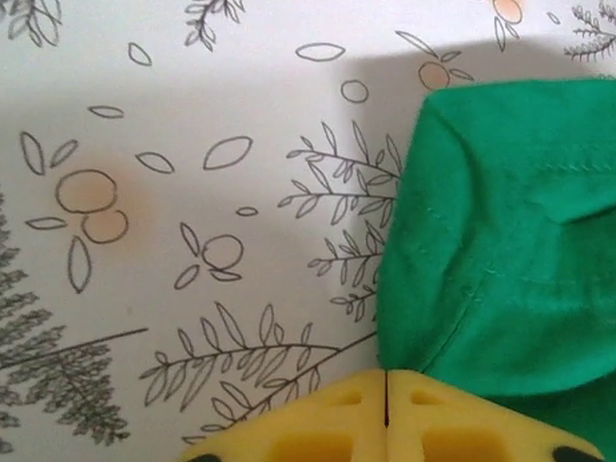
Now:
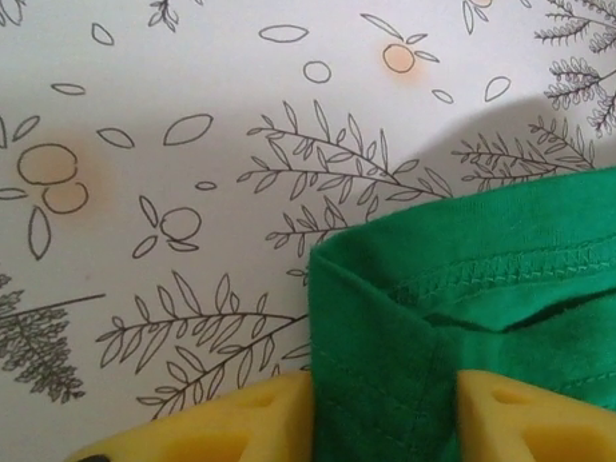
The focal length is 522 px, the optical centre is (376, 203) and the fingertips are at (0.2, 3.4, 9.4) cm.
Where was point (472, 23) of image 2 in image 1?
[503, 40]
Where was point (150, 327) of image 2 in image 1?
[194, 362]
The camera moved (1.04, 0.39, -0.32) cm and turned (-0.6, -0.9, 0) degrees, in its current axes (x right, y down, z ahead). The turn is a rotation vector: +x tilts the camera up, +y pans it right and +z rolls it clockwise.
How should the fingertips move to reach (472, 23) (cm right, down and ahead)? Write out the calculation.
Same point in image 1: (503, 40)
Lens distortion: small
With the camera's turn undone = (503, 40) rotated by (0.6, 0.9, 0) degrees = (512, 33)
Parallax in x = 512 - 472 = 40 px
Pixels from centre = 512 - 376 = 136 px
Depth = (focal length * move right - pixels from centre * move ahead) / parallax = (522 * 1.04 - 136 * (-0.32)) / 40 = (542.88 - (-43.52)) / 40 = 586.4 / 40 = 14.7 cm
Right of the camera = (x - centre x) * depth / focal length = (472 - 376) * 14.7 / 522 = 2.7 cm
Down from the camera = (y - centre y) * depth / focal length = (23 - 203) * 14.7 / 522 = -5.1 cm
Offset = (right, down, depth) - fingertips = (2.7, -5.1, 14.7) - (0.2, 3.4, 9.4) = (2.5, -8.5, 5.3) cm
Between the fingers? no
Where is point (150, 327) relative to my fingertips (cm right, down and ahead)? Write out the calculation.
Same point in image 1: (194, 362)
Lens distortion: small
With the camera's turn undone = (194, 362) rotated by (0.6, 0.9, 0) degrees = (204, 355)
Parallax in x = 204 - 150 = 54 px
Pixels from centre = 204 - 376 = -172 px
Depth = (focal length * move right - pixels from centre * move ahead) / parallax = (522 * 1.04 - (-172) * (-0.32)) / 54 = (542.88 - 55.04) / 54 = 487.84 / 54 = 9.0 cm
Right of the camera = (x - centre x) * depth / focal length = (150 - 376) * 9.0 / 522 = -3.9 cm
Down from the camera = (y - centre y) * depth / focal length = (327 - 203) * 9.0 / 522 = 2.1 cm
Offset = (right, down, depth) - fingertips = (-3.9, 2.1, 9.0) - (0.2, 3.4, 9.4) = (-4.1, -1.3, -0.4) cm
Between the fingers? maybe
